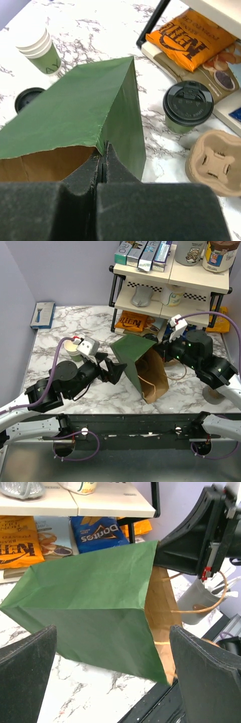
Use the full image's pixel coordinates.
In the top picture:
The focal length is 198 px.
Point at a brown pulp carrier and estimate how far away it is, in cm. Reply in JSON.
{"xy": [232, 168], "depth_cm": 36.6}
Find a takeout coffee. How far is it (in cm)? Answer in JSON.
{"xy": [187, 106], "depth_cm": 35.4}
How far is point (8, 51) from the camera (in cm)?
62.6
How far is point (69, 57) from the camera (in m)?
0.582
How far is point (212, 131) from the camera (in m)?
0.362
